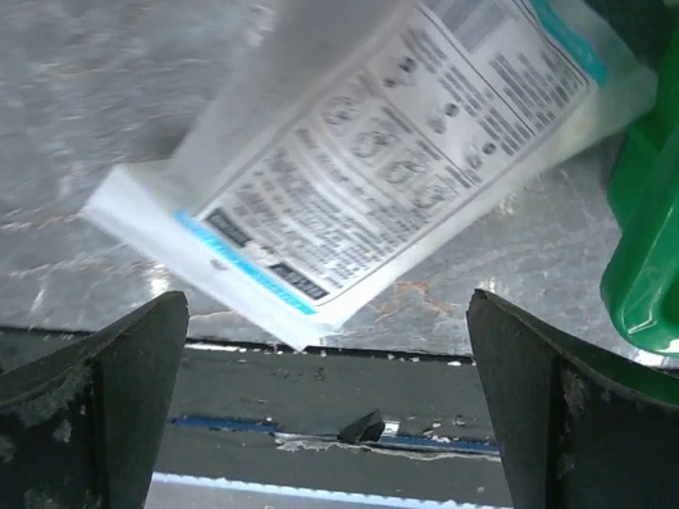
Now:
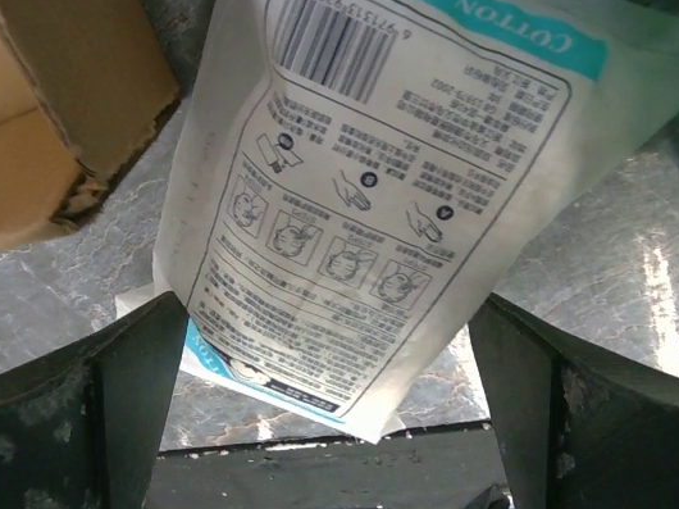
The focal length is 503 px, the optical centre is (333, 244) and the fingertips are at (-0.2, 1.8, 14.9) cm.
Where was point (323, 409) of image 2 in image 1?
[308, 296]
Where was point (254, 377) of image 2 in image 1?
[263, 258]
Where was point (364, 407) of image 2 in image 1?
[344, 300]
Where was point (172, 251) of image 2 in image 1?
[228, 133]
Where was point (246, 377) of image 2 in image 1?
[254, 258]
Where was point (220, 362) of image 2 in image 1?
[226, 243]
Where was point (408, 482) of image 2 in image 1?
[303, 398]
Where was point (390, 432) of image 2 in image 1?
[309, 346]
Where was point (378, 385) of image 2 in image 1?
[372, 278]
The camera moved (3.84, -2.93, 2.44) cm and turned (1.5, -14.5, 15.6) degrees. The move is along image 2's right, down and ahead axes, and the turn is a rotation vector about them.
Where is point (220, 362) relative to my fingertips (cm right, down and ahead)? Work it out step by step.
Same point in image 1: (226, 243)
Lens distortion: small
Without the rotation = (226, 243) rotated by (-1.5, 14.5, -15.6) degrees = (359, 267)
Parallax in x = 359 - 220 = 139 px
Pixels from centre = 359 - 333 = 26 px
Depth = (focal length * move right - pixels from centre * move ahead) / parallax = (503 * 3.84 - 26 * 2.44) / 139 = (1931.52 - 63.44) / 139 = 1868.08 / 139 = 13.4 cm
Right of the camera = (x - centre x) * depth / focal length = (220 - 333) * 13.4 / 503 = -3.0 cm
Down from the camera = (y - centre y) * depth / focal length = (362 - 244) * 13.4 / 503 = 3.1 cm
Offset = (right, down, depth) - fingertips = (-3.0, 3.1, 13.4) - (-0.2, 1.8, 14.9) = (-2.8, 1.3, -1.5) cm
Is that point where the fingertips would close? maybe
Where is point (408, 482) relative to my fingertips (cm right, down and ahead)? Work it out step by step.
Same point in image 1: (303, 398)
Lens distortion: small
Without the rotation = (303, 398) rotated by (-1.5, 14.5, -15.6) degrees = (477, 402)
Parallax in y = 402 - 482 = -80 px
Pixels from centre = 402 - 244 = 158 px
Depth = (focal length * move down - pixels from centre * move ahead) / parallax = (503 * (-2.93) - 158 * 2.44) / (-80) = (-1473.79 - 385.52) / (-80) = -1859.31 / (-80) = 23.2 cm
Right of the camera = (x - centre x) * depth / focal length = (408 - 333) * 23.2 / 503 = 3.5 cm
Down from the camera = (y - centre y) * depth / focal length = (482 - 244) * 23.2 / 503 = 11.0 cm
Offset = (right, down, depth) - fingertips = (3.5, 11.0, 23.2) - (-0.2, 1.8, 14.9) = (3.7, 9.2, 8.3) cm
Is that point where the fingertips would close? no
